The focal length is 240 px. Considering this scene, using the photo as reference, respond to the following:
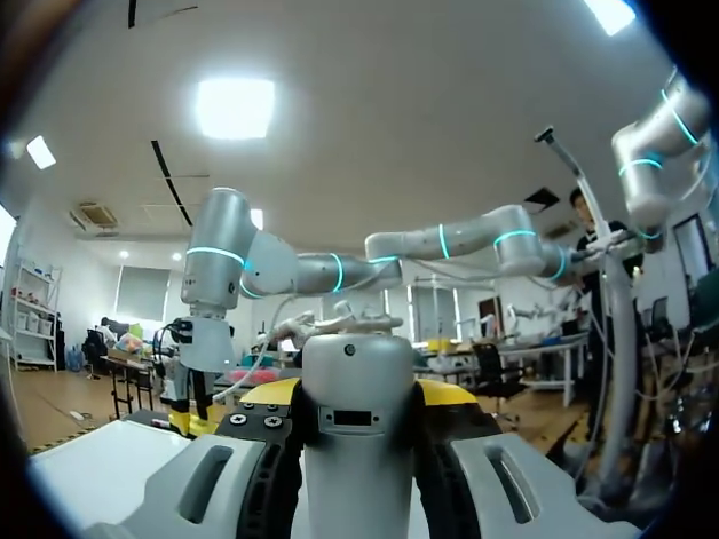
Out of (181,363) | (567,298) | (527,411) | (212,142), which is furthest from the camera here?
(567,298)

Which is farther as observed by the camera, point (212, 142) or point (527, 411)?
point (527, 411)

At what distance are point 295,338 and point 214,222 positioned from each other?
133.8 centimetres

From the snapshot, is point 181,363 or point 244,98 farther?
point 244,98

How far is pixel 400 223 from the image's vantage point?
3472 mm

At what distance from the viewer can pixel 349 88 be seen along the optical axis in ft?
4.687

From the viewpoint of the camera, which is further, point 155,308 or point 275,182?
point 155,308

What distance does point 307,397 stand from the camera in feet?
0.278

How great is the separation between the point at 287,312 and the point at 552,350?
178.59 inches

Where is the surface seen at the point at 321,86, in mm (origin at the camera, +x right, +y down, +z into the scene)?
(-284, -1346, 1388)

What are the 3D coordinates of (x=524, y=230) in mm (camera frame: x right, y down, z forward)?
(423, -104, 512)

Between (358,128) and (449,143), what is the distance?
85.8cm

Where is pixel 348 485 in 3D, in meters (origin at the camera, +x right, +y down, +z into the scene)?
(-0.005, 0.083, 0.065)

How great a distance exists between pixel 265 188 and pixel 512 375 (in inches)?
155.89

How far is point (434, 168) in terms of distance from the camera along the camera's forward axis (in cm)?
232.2

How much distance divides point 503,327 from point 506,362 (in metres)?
1.880

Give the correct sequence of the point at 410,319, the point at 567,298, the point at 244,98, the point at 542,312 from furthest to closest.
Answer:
the point at 410,319
the point at 542,312
the point at 567,298
the point at 244,98

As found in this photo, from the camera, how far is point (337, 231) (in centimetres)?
365.2

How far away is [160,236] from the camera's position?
3087 millimetres

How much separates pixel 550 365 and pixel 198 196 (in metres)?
5.268

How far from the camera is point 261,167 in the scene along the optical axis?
2.176 m

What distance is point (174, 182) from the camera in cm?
204.7

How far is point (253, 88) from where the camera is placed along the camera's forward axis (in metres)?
1.228
